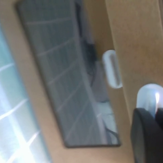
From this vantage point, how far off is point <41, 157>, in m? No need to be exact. I'd say 0.28 metres.
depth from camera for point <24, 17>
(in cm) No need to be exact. Roughly 22 centimetres.
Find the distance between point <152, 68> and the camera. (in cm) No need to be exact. 12 centimetres or so.
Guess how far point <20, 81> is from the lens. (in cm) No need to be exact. The camera is 26 centimetres from point <20, 81>.
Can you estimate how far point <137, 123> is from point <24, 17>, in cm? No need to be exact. Best guess: 18 centimetres.
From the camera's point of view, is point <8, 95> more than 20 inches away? no
